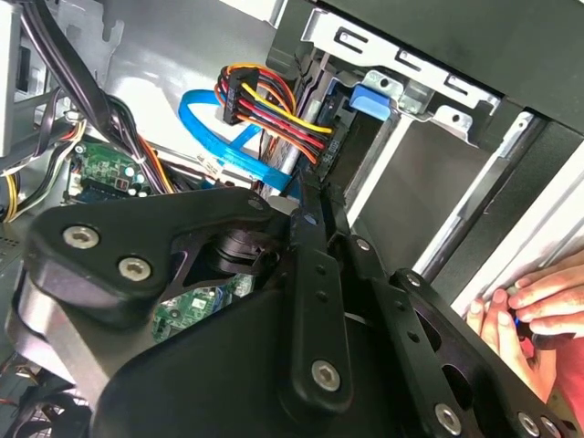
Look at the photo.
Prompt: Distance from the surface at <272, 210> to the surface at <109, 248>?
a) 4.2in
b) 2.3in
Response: b

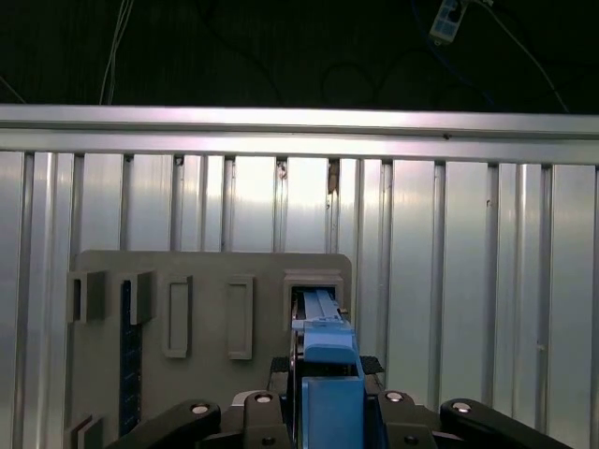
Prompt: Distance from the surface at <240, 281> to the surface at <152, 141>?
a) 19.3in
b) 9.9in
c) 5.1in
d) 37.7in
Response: c

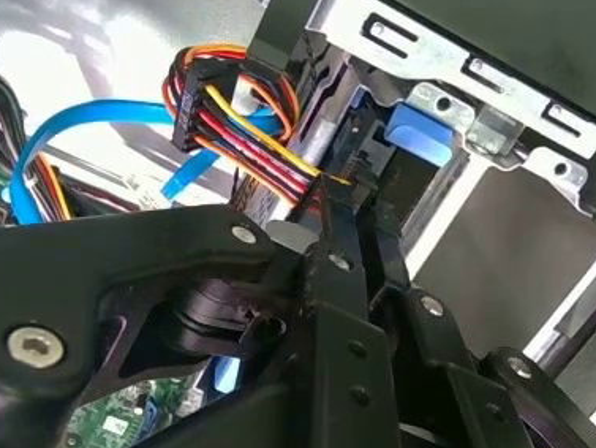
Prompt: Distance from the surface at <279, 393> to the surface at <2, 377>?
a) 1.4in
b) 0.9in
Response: a

